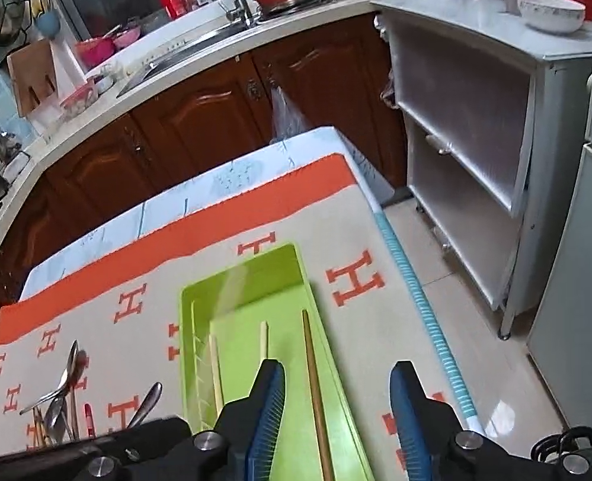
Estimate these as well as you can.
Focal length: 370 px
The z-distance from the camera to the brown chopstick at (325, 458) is 8.7 in.
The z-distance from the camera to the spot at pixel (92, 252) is 22.0 in.
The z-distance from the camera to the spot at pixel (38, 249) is 33.2 in.
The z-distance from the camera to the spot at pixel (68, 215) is 40.4 in.
